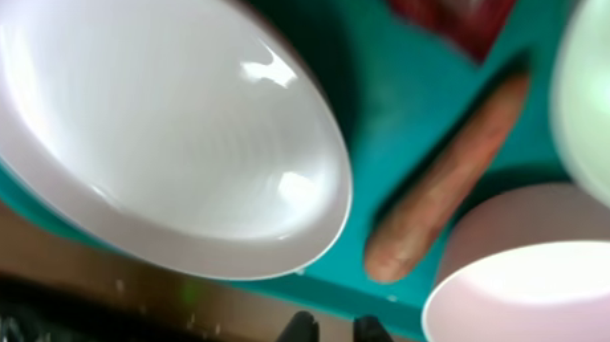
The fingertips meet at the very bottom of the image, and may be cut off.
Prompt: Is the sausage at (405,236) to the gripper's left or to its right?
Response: Right, as far as I can tell.

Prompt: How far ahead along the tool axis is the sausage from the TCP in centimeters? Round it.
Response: Still 10 centimeters.

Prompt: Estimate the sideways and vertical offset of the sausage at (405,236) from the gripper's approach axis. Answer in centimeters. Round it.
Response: You'd move 3 centimeters right and 4 centimeters down.

